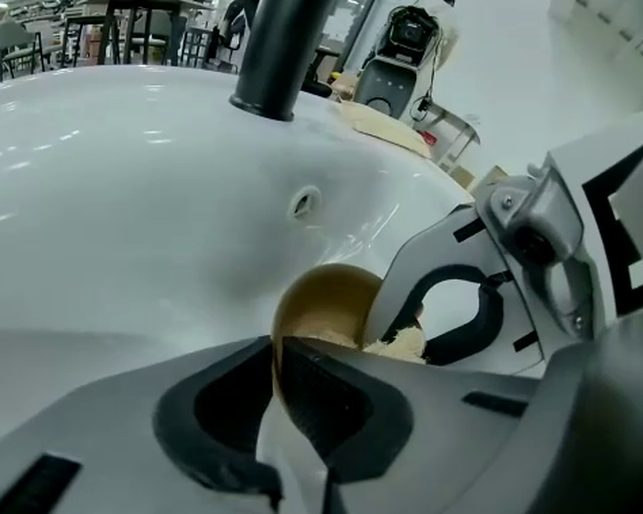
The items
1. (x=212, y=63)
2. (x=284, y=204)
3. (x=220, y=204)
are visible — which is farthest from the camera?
(x=212, y=63)

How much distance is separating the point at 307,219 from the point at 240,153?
0.197ft

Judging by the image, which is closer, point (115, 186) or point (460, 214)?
point (115, 186)

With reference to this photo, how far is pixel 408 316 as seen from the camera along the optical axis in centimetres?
12.1

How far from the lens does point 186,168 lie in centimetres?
7.3

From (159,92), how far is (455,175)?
2.271m

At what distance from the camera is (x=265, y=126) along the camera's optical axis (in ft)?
0.333

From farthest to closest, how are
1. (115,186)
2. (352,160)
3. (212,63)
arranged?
1. (212,63)
2. (352,160)
3. (115,186)

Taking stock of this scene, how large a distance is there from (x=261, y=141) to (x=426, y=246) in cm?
10.7

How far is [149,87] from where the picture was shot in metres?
0.067

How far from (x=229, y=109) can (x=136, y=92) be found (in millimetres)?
56

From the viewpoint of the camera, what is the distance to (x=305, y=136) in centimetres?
12.3

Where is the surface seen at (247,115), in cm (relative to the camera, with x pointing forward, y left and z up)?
(9.7, 4.0, 8.3)

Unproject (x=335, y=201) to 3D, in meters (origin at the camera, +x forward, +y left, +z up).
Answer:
(0.148, -0.011, 0.041)

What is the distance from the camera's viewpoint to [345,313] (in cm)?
14.4

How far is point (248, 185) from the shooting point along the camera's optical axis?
96mm

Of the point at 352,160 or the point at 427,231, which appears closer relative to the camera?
the point at 427,231

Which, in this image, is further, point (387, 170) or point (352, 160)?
point (387, 170)

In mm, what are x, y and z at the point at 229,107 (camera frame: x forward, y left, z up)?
(93, 50, 88)

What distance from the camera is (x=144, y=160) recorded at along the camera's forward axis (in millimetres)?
59

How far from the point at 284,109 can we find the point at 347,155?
62 millimetres

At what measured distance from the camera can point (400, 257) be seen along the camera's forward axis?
4.60 inches

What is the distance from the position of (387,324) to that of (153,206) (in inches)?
5.50
